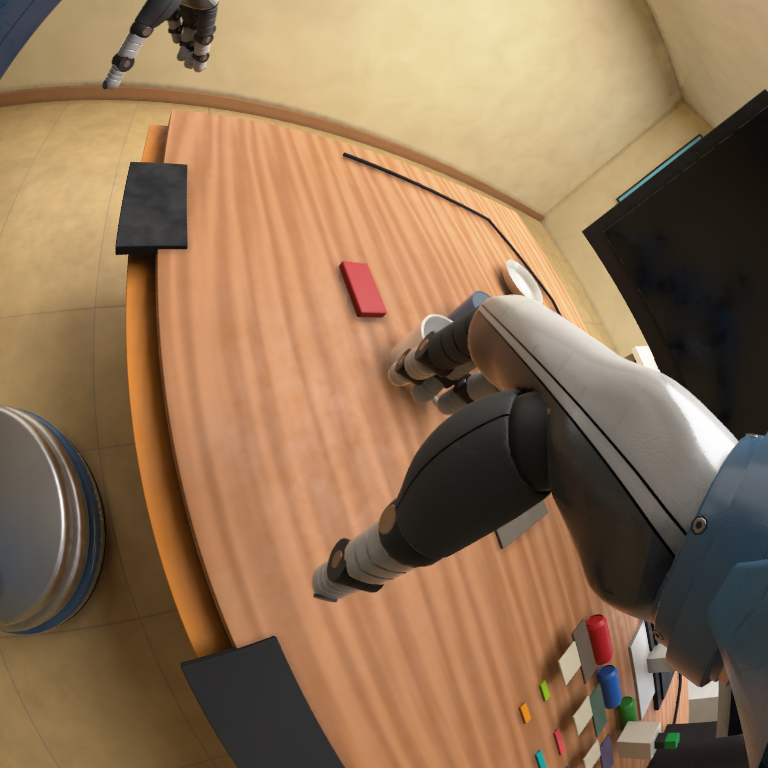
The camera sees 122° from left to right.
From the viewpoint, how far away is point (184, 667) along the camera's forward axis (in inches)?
10.12

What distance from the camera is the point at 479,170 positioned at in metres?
3.398

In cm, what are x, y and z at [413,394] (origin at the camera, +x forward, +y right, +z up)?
(28.8, 2.4, -0.8)

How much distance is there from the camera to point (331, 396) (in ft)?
1.725

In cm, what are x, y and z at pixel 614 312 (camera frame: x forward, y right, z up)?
(396.6, 300.3, 93.2)

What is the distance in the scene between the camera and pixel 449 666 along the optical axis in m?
0.422

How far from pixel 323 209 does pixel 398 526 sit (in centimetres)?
73.7

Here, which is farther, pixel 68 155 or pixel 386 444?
pixel 68 155

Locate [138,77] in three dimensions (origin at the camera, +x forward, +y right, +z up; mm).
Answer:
(1334, -1601, 1999)

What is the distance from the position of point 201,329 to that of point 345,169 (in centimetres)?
64.9

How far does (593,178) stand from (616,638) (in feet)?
17.172

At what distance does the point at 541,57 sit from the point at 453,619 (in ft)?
12.568

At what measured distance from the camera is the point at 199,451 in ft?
1.269

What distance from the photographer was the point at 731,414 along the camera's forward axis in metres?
0.511

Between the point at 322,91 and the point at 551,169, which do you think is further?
the point at 551,169

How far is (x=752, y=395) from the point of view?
469 millimetres

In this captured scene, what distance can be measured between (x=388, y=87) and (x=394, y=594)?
3.159 metres

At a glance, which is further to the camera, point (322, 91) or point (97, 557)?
point (322, 91)

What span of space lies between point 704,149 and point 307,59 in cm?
250.0

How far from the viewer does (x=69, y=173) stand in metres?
1.052

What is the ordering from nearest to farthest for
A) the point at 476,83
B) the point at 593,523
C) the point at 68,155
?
the point at 593,523 → the point at 68,155 → the point at 476,83

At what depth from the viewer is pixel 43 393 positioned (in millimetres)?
781

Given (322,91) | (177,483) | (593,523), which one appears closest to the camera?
(593,523)
